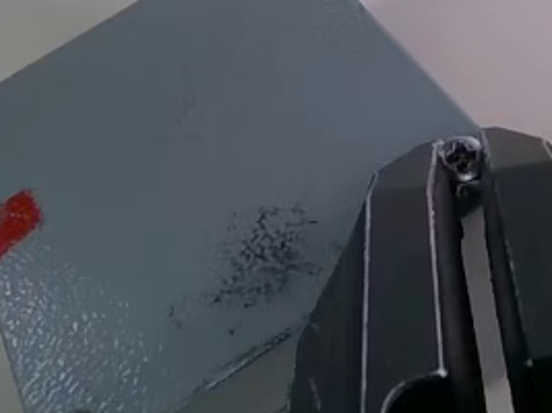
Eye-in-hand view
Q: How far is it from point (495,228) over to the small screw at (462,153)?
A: roughly 2.1 centimetres
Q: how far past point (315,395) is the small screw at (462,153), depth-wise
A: roughly 3.1 centimetres
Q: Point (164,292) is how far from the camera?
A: roughly 10.6 centimetres
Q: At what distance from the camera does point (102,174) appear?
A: roughly 12.0 centimetres
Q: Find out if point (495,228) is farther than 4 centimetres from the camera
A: yes
